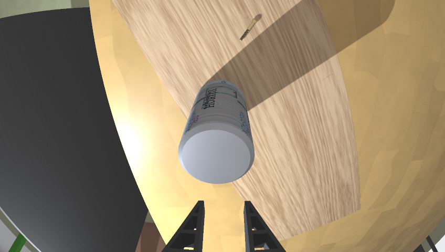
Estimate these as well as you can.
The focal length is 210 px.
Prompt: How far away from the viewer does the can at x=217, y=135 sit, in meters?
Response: Approx. 0.163 m.

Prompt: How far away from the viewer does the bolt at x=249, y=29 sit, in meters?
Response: Approx. 0.229 m.

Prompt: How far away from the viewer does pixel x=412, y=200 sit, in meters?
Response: Approx. 0.408 m.

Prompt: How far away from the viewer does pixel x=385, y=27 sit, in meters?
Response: Approx. 0.215 m.

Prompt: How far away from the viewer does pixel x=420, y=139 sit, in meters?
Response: Approx. 0.305 m.

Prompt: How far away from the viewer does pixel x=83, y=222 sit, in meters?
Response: Approx. 0.572 m.

